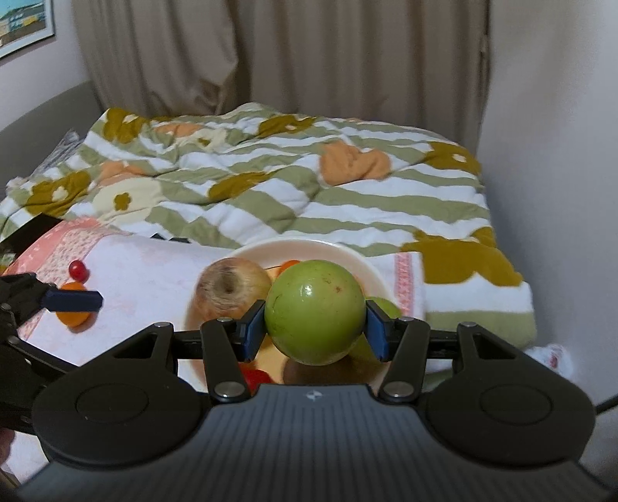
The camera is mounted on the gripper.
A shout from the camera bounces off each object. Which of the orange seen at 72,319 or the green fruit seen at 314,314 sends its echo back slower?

the orange

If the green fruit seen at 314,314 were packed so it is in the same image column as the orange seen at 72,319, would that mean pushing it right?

no

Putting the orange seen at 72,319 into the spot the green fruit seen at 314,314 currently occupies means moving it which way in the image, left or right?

right

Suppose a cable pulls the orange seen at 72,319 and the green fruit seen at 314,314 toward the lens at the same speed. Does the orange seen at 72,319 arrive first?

no

